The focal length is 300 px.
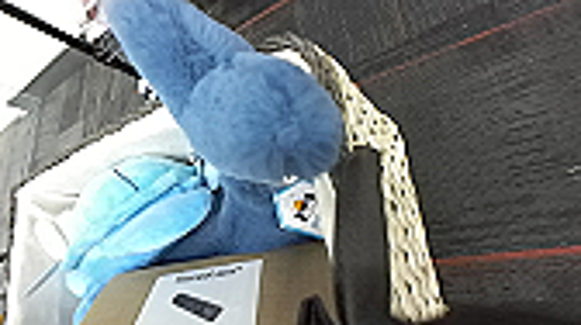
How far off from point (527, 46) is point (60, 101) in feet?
5.765

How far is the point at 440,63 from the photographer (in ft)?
1.590

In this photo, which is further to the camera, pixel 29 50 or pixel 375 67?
pixel 29 50

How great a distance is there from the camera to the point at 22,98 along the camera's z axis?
1.556m

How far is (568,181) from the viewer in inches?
14.59

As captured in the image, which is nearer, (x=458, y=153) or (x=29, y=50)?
(x=458, y=153)

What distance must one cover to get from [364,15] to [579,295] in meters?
0.532

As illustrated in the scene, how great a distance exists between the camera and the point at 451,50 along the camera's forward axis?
479 mm

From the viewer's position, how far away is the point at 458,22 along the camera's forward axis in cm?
48.0

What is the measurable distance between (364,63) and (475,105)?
0.663 ft

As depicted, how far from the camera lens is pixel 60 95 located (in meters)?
1.474

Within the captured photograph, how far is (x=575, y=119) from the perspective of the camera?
1.244 ft

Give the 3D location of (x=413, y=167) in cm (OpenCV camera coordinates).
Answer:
(20.8, 0.4, 47.8)

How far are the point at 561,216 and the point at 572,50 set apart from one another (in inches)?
8.57

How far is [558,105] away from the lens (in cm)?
39.1

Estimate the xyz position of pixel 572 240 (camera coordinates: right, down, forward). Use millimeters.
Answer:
(346, 90, 357)

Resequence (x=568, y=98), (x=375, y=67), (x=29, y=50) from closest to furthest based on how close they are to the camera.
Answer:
(x=568, y=98) → (x=375, y=67) → (x=29, y=50)
